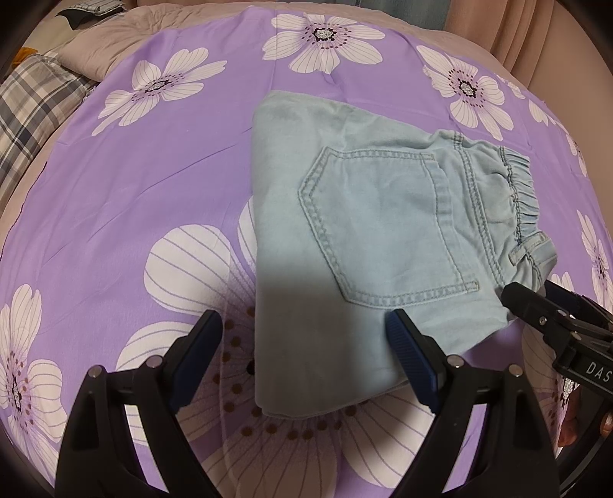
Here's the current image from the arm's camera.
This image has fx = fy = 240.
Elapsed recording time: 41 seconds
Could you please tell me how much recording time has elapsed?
The elapsed recording time is 41 seconds.

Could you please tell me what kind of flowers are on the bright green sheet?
The sheet is purple, with white flowers.

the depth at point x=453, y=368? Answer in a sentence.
From where the picture was taken, point x=453, y=368 is about 6.3 cm away.

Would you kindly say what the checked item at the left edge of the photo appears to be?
It appears to be a piece of plaid fabric with dark and light checks.

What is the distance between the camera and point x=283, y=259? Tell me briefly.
The distance between the lens and point x=283, y=259 is 10.3 cm.

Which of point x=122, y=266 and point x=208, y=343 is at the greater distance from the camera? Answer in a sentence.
Comparing how far point x=122, y=266 and point x=208, y=343 are from the camera, the farther is point x=122, y=266.

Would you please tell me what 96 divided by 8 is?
96 divided by 8 is 12.

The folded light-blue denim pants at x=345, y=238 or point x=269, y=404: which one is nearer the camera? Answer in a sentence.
Comparing the folded light-blue denim pants at x=345, y=238 and point x=269, y=404, the smaller distance from the camera belongs to point x=269, y=404.

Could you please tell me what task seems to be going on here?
A gripper seems to be folding or handling a garment on a bed.

